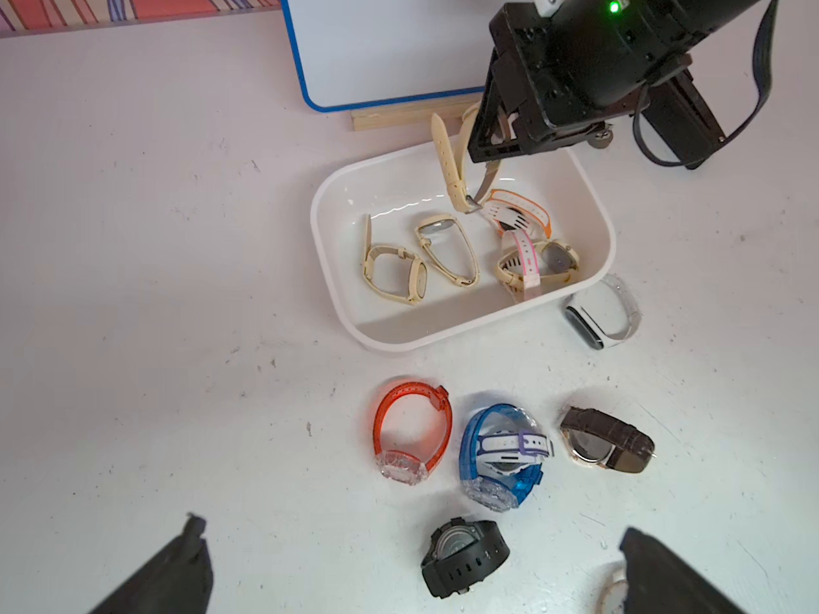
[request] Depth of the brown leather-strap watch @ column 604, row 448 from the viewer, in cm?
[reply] 35.2cm.
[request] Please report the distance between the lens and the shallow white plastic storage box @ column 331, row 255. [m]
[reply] Estimated at 0.383m.
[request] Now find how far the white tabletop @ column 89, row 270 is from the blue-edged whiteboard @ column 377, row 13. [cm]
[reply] About 33.6cm, straight-line.
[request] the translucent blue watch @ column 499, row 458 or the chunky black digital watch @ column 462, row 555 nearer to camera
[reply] Pretty sure it's the chunky black digital watch.
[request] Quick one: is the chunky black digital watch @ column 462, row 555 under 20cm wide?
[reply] yep
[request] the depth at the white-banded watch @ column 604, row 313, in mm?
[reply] It's about 412mm away.
